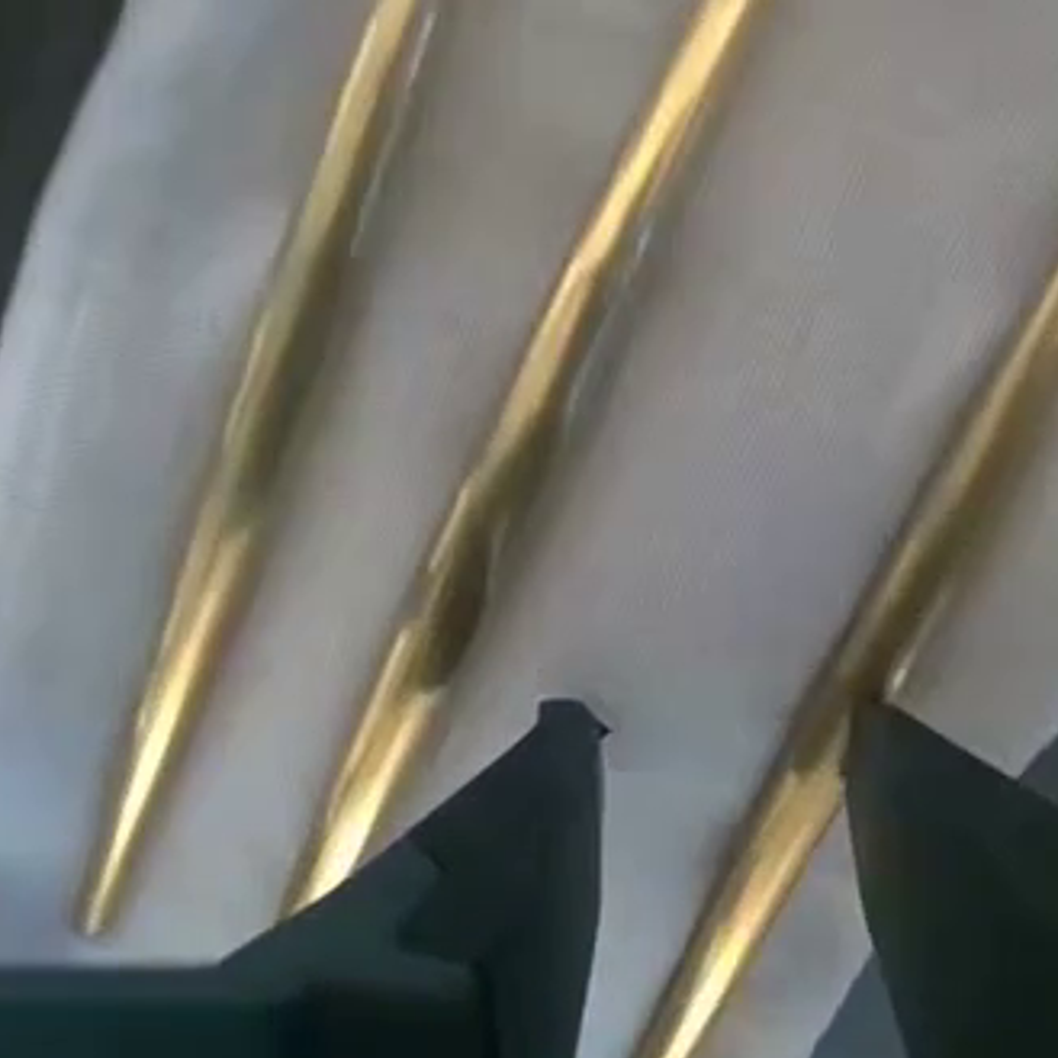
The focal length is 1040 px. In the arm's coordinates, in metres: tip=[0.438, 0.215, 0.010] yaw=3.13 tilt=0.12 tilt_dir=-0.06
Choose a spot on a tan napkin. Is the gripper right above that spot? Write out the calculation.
Tan napkin: pixel (667, 355)
Going straight down, the gripper lands at: (734, 741)
Offset right in the picture ≈ -0.008 m
Offset up in the picture ≈ 0.041 m
Picture right, in the arm's axes = (cos(yaw), sin(yaw)) = (cos(3.13), sin(3.13)) = (-1.000, 0.012)
Picture up, in the arm's axes = (-sin(yaw), cos(yaw)) = (-0.012, -1.000)
Move = offset right * picture right + offset up * picture up = -0.008 * (-1.000, 0.012) + 0.041 * (-0.012, -1.000) = (0.008, -0.041) m
Goal = tip + move = (0.438, 0.215) + (0.008, -0.041) = (0.446, 0.174) m
Length of the move = sqrt(0.008^2 + (-0.041)^2) = 0.042 m
Lined up (within 0.02 m)? 0.042 >= 0.02, so no
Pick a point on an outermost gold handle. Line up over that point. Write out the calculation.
Outermost gold handle: pixel (802, 789)
Going straight down, the gripper lands at: (734, 741)
Offset right in the picture ≈ 0.007 m
Offset up in the picture ≈ -0.006 m
Picture right, in the arm's axes = (cos(yaw), sin(yaw)) = (cos(3.13), sin(3.13)) = (-1.000, 0.012)
Picture up, in the arm's axes = (-sin(yaw), cos(yaw)) = (-0.012, -1.000)
Move = offset right * picture right + offset up * picture up = 0.007 * (-1.000, 0.012) + (-0.006) * (-0.012, -1.000) = (-0.007, 0.006) m
Goal = tip + move = (0.438, 0.215) + (-0.007, 0.006) = (0.431, 0.221) m
Length of the move = sqrt((-0.007)^2 + 0.006^2) = 0.009 m
Lined up before moving (within 0.02 m)? 0.009 < 0.02, so yes
